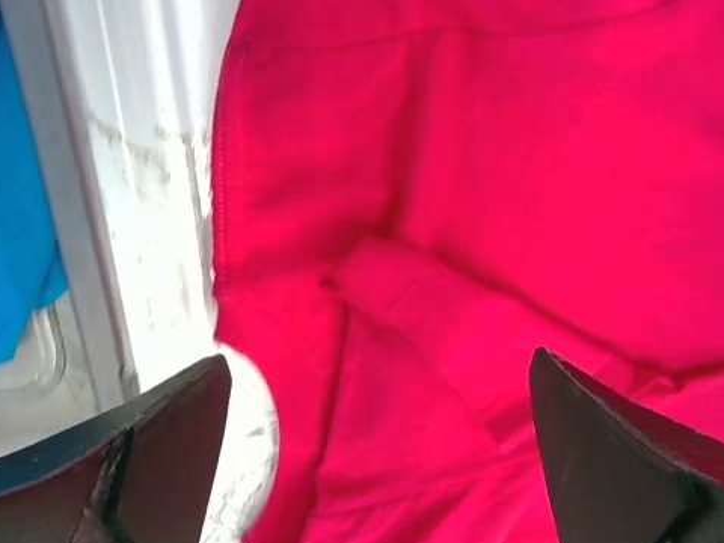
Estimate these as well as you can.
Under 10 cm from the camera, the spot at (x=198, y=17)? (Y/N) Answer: N
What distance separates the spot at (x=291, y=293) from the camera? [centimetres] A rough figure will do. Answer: I'd say 28 cm.
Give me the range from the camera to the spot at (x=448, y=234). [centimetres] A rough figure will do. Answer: Depth: 28 cm.
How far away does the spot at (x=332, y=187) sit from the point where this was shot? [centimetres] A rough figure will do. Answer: That's 27 cm.
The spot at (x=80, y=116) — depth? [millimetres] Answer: I'd say 253 mm.
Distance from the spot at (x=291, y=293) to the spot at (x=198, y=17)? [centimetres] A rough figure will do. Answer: About 12 cm.
